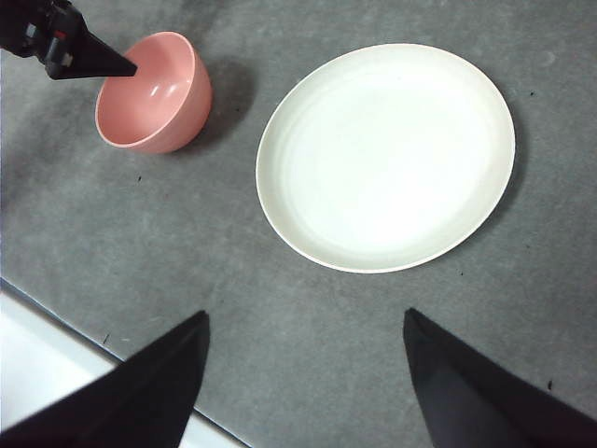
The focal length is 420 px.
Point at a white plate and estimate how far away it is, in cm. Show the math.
Pixel: (386, 153)
Edges: (267, 217), (503, 99)
Span in pixels = sqrt((503 - 267)^2 + (217 - 99)^2) = 264 px
Physical span ≈ 20.1 cm
Distance = focal length * physical span / span in pixels = 420 * 20.1 / 264 = 32.0 cm
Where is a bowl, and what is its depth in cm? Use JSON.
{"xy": [152, 111], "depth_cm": 44.3}
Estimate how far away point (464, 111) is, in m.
0.336
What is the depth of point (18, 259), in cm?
44.4
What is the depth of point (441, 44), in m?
0.378
